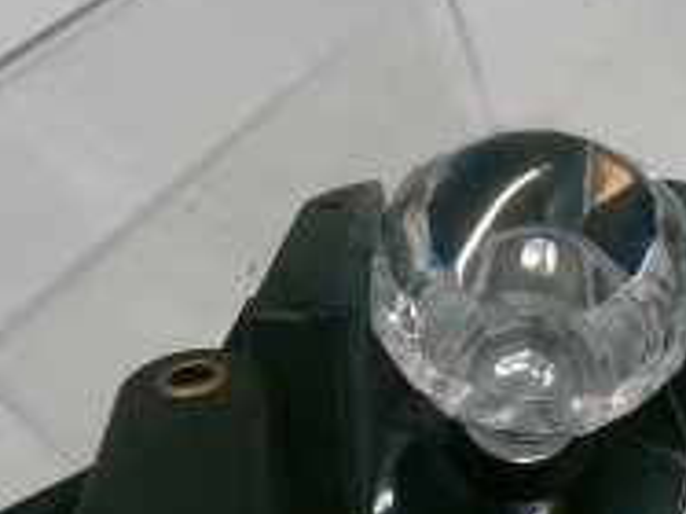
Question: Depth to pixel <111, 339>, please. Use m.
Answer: The camera is 0.213 metres from pixel <111, 339>.

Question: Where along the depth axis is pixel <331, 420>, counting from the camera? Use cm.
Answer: Around 8.1 centimetres.

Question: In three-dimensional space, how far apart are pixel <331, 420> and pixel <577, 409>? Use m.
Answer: 0.025 metres or so.

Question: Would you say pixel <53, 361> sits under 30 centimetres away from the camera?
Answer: yes

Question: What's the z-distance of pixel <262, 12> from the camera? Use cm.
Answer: It's about 29.5 centimetres away.

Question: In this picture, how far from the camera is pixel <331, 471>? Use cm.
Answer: Pixel <331, 471> sits about 8.3 centimetres away.

